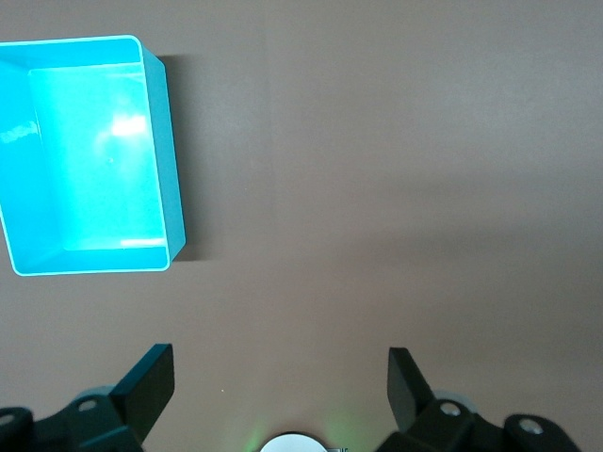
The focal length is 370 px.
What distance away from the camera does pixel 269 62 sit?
56.0 cm

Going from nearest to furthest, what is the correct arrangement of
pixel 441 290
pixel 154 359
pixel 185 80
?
pixel 154 359, pixel 185 80, pixel 441 290

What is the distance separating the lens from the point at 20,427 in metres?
0.095

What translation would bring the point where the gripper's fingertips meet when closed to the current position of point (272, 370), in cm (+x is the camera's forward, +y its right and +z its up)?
(51.7, -4.9, -20.1)

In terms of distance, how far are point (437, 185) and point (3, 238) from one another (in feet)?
2.453

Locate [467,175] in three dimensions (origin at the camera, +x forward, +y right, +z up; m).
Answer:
(0.594, 0.267, 0.089)

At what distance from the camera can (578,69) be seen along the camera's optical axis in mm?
554

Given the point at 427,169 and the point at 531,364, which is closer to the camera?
the point at 427,169

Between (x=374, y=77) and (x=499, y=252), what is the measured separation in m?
0.361

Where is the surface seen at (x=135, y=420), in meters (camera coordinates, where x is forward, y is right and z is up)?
(0.119, -0.056, -0.063)

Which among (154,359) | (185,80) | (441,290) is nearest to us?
(154,359)

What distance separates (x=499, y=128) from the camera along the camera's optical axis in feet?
1.889

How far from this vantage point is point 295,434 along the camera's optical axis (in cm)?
70.5

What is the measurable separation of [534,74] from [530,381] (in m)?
0.542

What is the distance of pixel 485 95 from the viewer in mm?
565

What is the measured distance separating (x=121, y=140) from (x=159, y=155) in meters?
0.115

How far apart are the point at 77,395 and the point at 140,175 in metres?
0.456

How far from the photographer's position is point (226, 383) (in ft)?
2.263

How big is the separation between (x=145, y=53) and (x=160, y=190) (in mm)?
183

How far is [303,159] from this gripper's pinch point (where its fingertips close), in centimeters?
46.3

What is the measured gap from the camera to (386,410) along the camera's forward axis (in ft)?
2.283

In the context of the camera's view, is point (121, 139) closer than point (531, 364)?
Yes

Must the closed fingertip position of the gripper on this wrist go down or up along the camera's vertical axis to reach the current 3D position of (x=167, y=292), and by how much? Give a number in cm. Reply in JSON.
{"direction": "down", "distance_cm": 4.9}

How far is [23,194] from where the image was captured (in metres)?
0.573

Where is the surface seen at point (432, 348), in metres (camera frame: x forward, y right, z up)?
(0.666, 0.235, -0.218)

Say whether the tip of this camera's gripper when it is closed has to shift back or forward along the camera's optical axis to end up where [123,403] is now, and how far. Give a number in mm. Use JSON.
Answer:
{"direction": "back", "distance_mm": 51}
